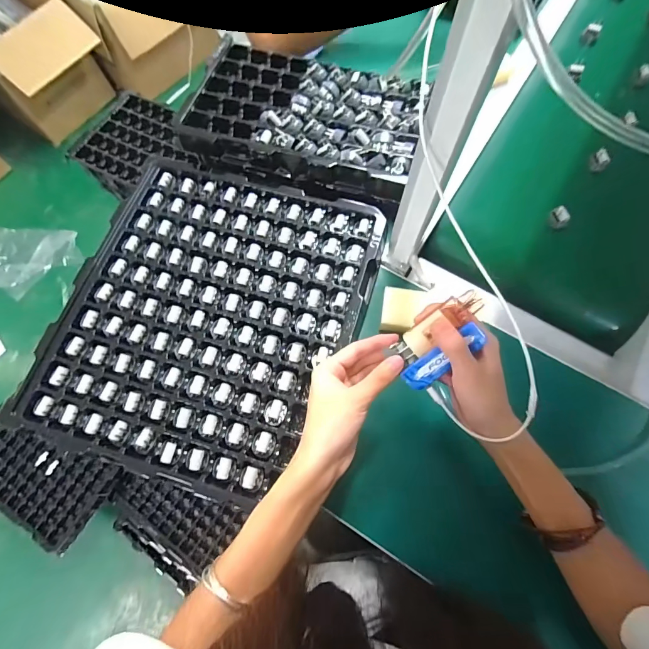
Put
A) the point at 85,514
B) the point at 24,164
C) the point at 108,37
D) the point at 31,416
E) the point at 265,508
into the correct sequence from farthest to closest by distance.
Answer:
the point at 24,164 → the point at 108,37 → the point at 85,514 → the point at 31,416 → the point at 265,508

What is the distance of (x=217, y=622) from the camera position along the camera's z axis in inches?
11.02

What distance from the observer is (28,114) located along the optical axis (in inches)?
57.33

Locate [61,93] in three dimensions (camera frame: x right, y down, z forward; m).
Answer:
(-1.077, -0.949, 1.489)

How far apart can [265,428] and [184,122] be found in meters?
0.434

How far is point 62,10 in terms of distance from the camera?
4.191ft

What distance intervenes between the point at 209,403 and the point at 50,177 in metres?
1.728

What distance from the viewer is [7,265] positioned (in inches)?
52.67

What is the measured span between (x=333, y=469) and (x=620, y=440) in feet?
1.163

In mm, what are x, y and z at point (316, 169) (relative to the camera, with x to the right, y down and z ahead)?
(-11, -213, 499)

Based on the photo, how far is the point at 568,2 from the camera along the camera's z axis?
0.682m

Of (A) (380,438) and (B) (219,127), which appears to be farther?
(B) (219,127)

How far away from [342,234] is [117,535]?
1.065 meters

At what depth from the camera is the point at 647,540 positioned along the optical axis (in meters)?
0.394

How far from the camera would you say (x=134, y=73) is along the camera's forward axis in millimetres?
1471

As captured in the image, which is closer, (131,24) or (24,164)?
(131,24)

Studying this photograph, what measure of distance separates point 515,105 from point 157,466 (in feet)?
2.147

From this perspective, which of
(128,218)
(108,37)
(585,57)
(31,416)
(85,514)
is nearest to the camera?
(31,416)

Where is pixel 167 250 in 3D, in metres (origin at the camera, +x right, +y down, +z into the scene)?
(-0.210, -0.099, 0.488)

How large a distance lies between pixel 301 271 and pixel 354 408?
228 mm

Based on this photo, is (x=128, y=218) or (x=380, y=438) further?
(x=128, y=218)

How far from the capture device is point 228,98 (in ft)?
1.766

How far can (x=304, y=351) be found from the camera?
17.38 inches
